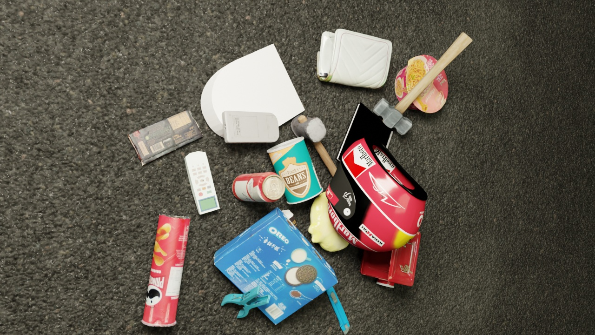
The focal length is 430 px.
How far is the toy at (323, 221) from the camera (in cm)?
115.7
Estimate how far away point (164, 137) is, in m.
0.959
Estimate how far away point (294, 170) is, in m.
1.037
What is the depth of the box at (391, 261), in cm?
120.5
